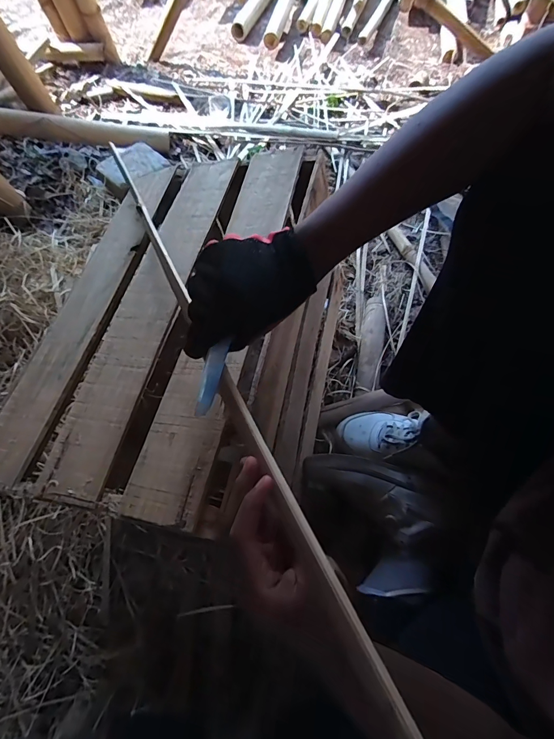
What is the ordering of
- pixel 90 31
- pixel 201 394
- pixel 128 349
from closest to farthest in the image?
pixel 201 394
pixel 128 349
pixel 90 31

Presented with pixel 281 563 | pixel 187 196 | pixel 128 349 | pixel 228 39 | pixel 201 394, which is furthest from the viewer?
pixel 228 39

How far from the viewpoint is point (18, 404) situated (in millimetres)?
473

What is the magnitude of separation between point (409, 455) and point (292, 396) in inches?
8.88

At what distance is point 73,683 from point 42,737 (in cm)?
7.7

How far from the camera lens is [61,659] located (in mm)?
649

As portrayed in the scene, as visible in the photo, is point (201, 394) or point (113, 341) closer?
point (201, 394)

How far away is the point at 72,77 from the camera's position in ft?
5.028

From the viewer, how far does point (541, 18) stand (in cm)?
121.5

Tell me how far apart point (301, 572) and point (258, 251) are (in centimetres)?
26.8

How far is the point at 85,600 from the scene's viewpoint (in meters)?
0.672

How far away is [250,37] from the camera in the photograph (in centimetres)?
162.3

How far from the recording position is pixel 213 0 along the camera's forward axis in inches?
72.62

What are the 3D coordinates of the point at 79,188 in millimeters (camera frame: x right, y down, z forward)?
(-629, -577, 1147)

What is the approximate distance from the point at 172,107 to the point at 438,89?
102.4 centimetres

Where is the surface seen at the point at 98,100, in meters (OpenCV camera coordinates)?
(-0.718, -1.083, 1.447)

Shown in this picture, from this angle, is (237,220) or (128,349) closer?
(128,349)

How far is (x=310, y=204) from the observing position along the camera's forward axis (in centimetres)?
54.1

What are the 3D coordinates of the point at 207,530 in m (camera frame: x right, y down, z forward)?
(-0.066, 0.152, 0.342)

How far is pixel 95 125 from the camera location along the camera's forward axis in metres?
1.242

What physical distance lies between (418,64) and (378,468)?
1.674 m

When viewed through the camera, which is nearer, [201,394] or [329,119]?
[201,394]

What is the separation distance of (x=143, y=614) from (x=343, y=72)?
1.879 metres
